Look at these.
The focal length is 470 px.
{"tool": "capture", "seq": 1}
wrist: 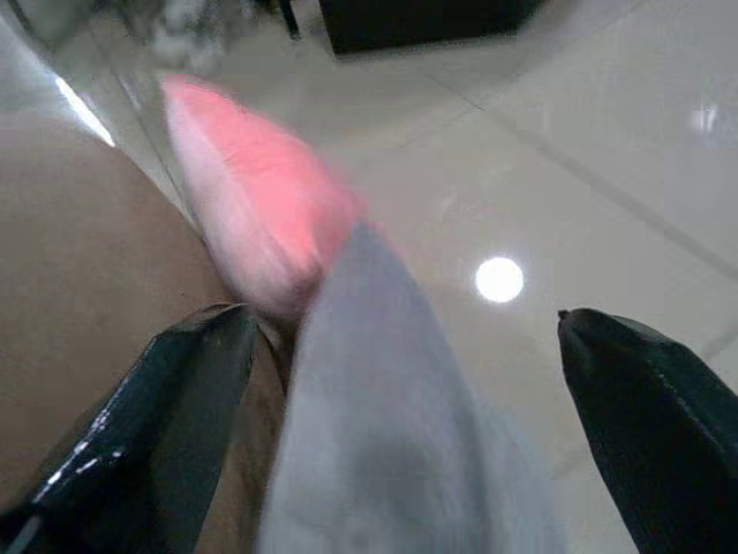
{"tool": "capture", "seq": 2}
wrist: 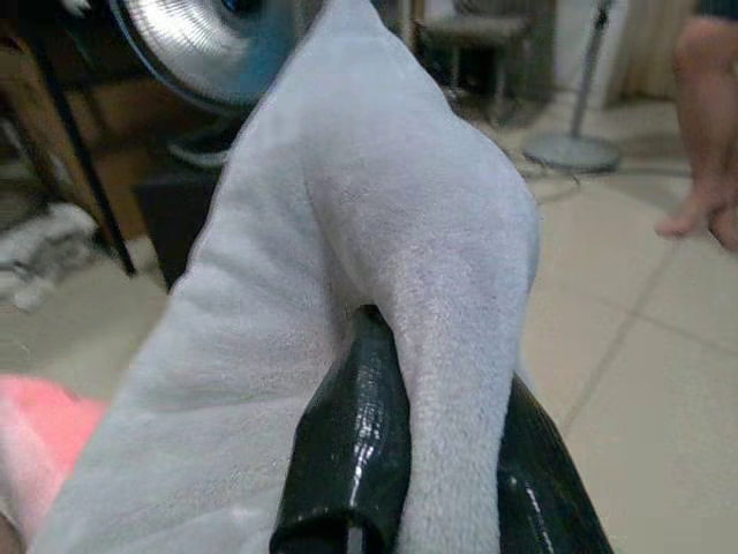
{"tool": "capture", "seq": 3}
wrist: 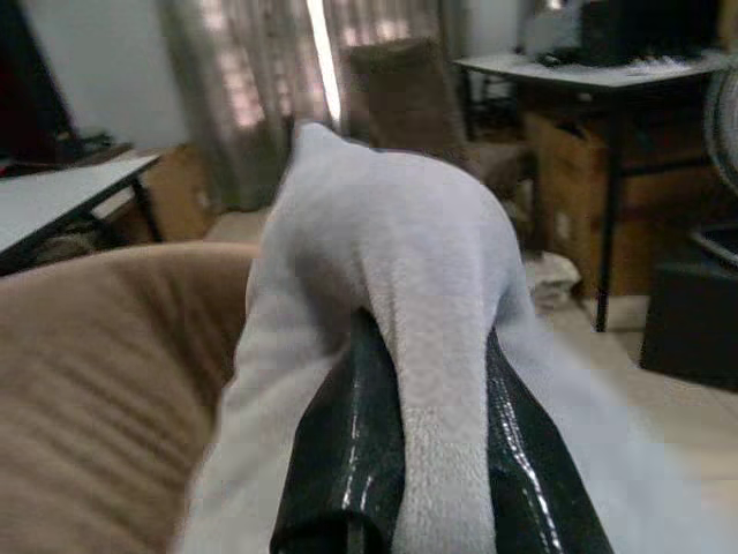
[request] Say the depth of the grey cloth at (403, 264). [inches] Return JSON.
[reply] {"answer_in": 3.0}
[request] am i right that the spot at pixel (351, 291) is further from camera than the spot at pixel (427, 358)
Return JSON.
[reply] {"answer": true}
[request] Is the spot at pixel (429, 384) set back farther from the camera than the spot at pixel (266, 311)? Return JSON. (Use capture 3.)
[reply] {"answer": false}
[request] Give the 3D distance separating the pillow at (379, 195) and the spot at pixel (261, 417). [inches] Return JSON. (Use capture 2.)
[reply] {"answer_in": 2.2}
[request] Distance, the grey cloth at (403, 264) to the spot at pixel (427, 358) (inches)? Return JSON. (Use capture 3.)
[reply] {"answer_in": 0.7}
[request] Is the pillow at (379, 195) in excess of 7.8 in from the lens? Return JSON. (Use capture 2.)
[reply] {"answer": false}
